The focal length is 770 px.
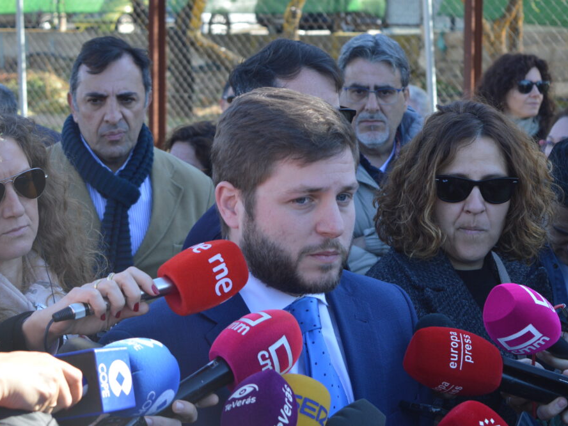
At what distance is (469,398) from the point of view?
244 centimetres

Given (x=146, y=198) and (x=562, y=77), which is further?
(x=562, y=77)

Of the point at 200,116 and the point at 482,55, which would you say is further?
the point at 200,116

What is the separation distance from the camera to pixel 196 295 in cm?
181

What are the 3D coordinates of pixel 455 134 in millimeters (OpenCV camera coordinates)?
(650, -299, 2898)

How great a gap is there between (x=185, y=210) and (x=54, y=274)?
68.5 inches

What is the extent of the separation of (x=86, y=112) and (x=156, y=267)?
3.30 feet

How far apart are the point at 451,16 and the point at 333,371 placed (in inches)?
238

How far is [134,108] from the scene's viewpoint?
15.0 feet

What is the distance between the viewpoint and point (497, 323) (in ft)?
6.91

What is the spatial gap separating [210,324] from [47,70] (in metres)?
8.04

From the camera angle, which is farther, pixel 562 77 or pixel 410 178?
pixel 562 77

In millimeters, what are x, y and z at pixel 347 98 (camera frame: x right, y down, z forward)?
(378, -678, 4560)

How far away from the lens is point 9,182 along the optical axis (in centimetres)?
251

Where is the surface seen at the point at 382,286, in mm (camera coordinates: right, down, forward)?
(311, 234, 2428)

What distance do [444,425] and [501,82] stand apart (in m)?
4.21

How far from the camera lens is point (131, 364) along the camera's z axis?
154 centimetres

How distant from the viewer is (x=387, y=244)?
3084mm

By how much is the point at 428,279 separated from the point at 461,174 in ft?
1.38

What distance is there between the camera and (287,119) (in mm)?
2045

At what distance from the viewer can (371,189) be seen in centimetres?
407

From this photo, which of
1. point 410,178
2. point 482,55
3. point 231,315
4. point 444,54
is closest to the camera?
point 231,315

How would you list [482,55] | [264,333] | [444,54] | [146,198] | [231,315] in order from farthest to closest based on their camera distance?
[444,54] > [482,55] > [146,198] > [231,315] > [264,333]
